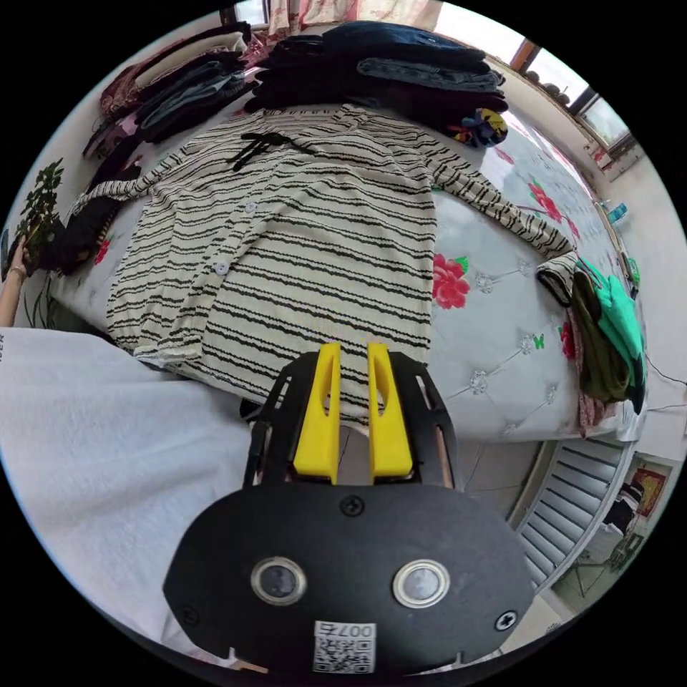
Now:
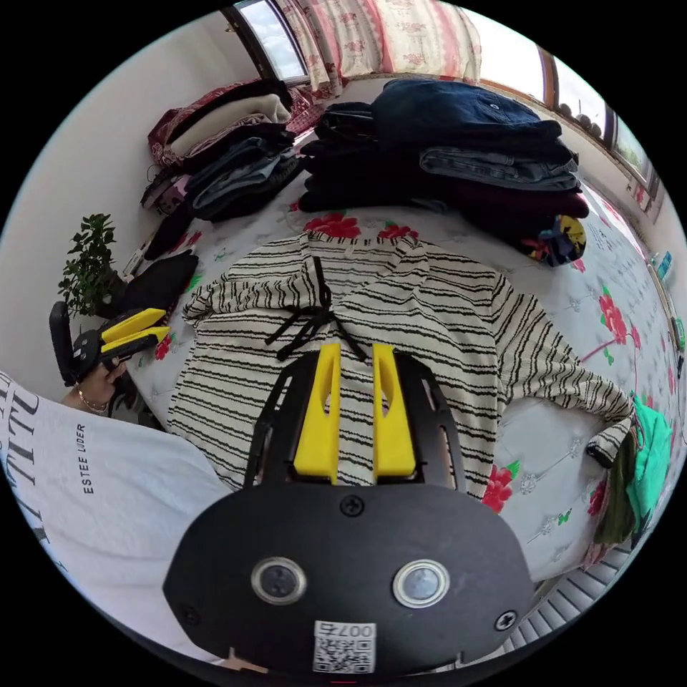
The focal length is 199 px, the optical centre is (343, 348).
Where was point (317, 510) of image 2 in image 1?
on the gripper
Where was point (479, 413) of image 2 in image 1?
[415, 209]
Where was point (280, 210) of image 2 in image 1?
[224, 116]
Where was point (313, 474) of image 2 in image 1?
on the gripper
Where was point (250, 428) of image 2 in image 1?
[190, 256]
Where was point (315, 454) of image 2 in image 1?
on the gripper
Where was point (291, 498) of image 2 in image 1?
on the gripper
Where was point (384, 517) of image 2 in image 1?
on the gripper
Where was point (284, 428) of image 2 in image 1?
on the gripper
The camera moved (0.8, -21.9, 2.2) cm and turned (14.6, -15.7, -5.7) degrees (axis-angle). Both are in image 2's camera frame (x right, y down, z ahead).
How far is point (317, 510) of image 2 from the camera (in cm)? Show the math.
Same point in image 1: it moves with the camera, so can't triangulate
Depth ≈ 4.3 cm
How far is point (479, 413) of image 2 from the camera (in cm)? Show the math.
Same point in image 1: (415, 209)
Lens distortion: too large to triangulate
Depth ≈ 22.7 cm
